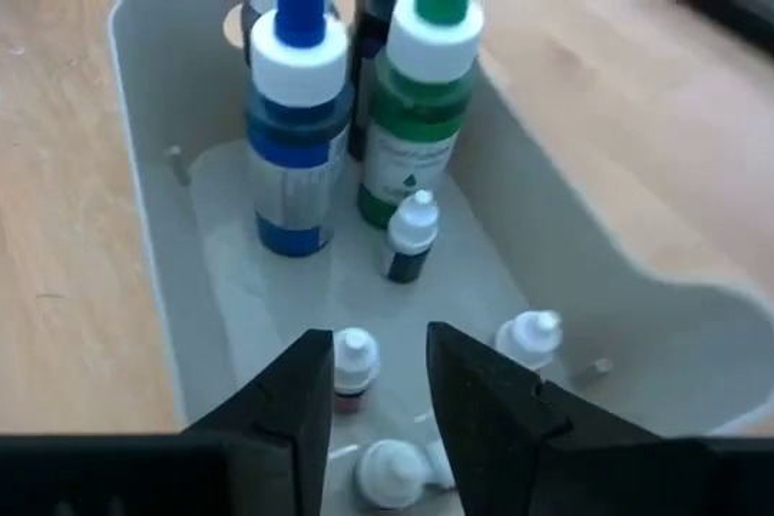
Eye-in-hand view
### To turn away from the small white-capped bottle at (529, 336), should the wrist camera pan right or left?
left

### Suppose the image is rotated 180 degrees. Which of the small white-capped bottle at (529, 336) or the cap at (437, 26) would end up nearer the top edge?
the small white-capped bottle

